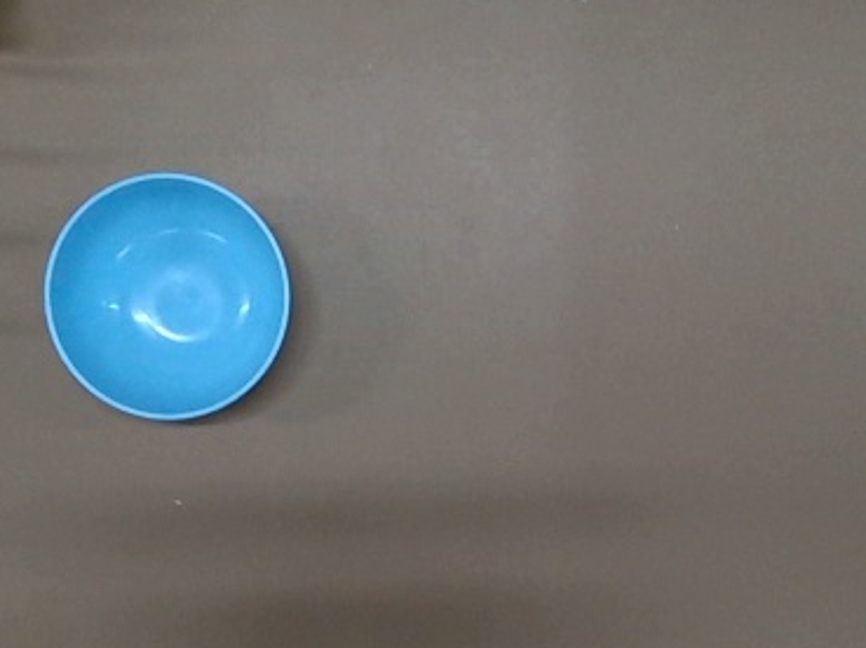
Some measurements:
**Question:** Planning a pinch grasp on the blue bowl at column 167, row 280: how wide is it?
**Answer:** 13.5cm

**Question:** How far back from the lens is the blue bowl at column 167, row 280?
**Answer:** 53.8cm

